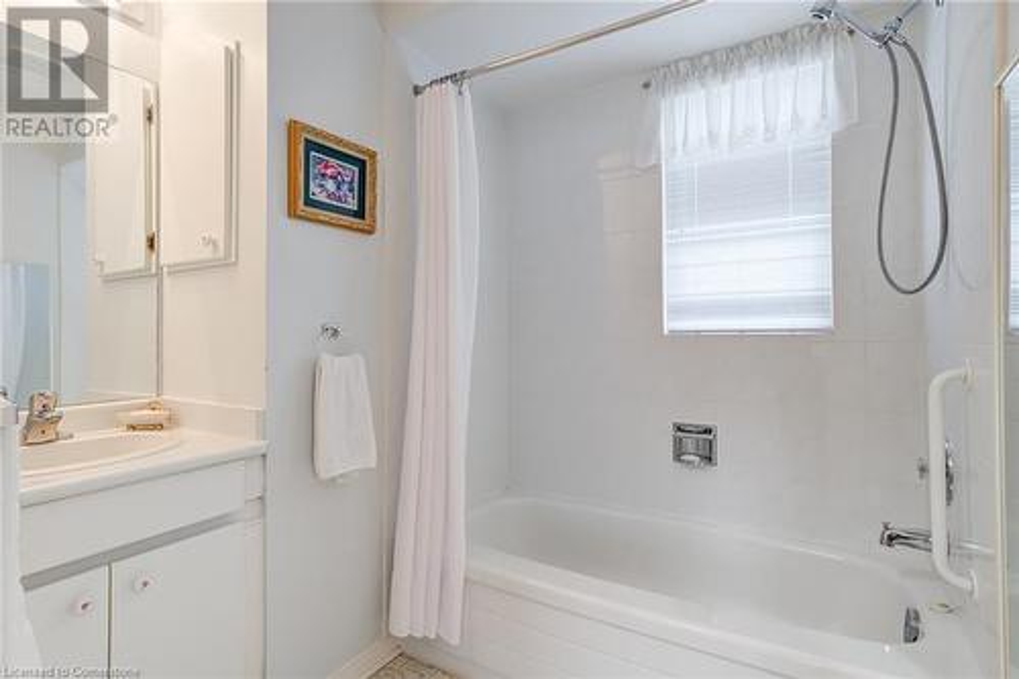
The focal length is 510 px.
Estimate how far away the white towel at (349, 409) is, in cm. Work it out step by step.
Edges: (342, 354), (346, 475)
True size ≈ 38.3 cm
Size in pixels = √((346 − 342)² + (475 − 354)²) = 121 px
Distance = focal length × true size ÷ size in pixels = 510 × 38.3 ÷ 121 = 161.4 cm
